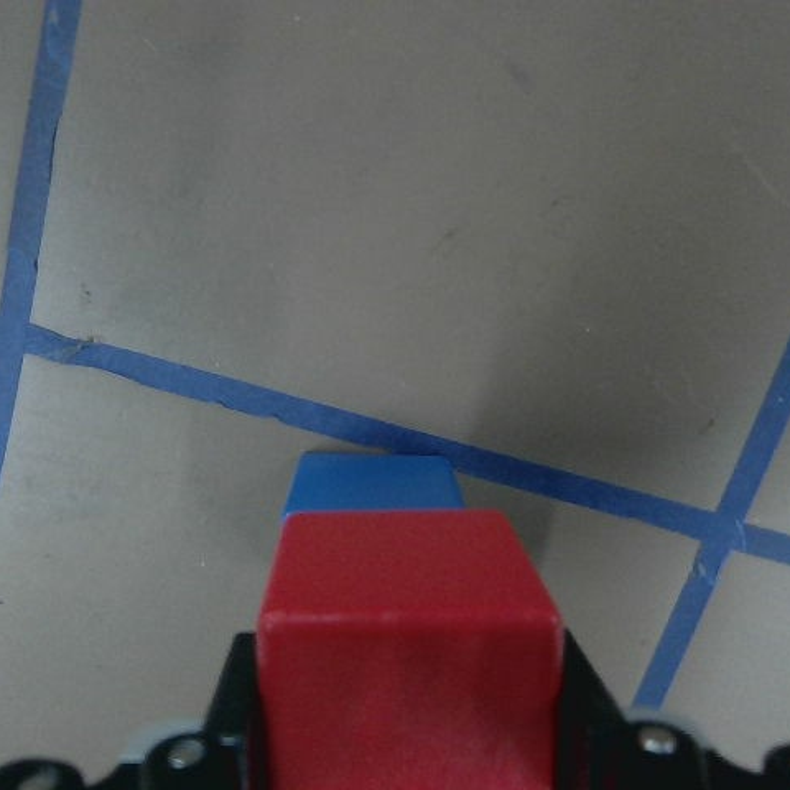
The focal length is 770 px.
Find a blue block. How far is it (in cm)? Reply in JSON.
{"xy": [369, 487], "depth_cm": 21.8}
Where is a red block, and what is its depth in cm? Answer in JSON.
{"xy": [407, 650], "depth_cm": 12.8}
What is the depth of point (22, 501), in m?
0.256
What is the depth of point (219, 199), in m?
0.230
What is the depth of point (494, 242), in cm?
23.0
